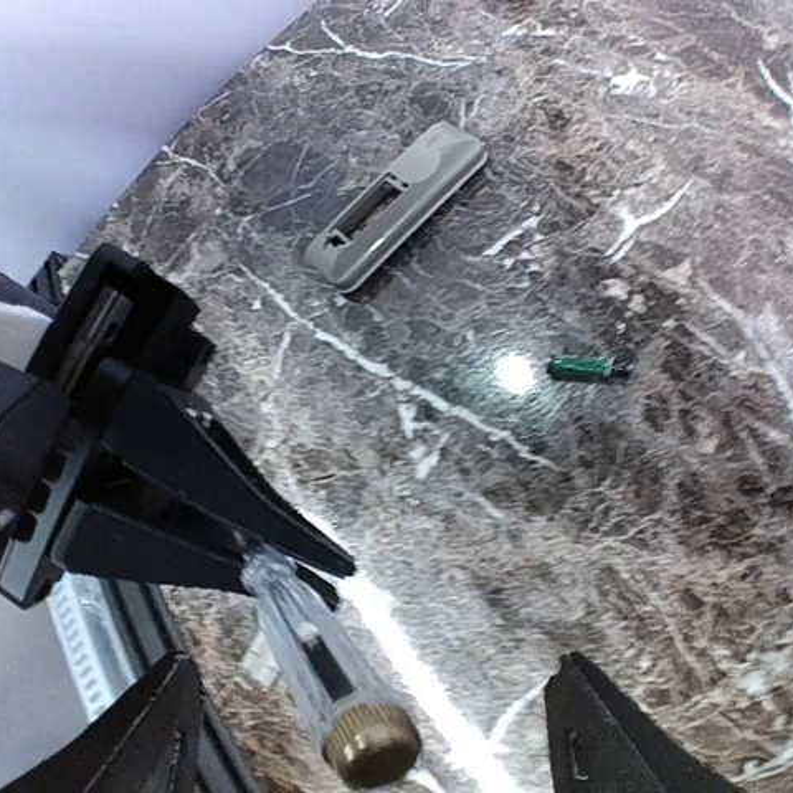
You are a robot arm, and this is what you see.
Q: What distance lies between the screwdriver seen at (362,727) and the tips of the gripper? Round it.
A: 0.03 m away.
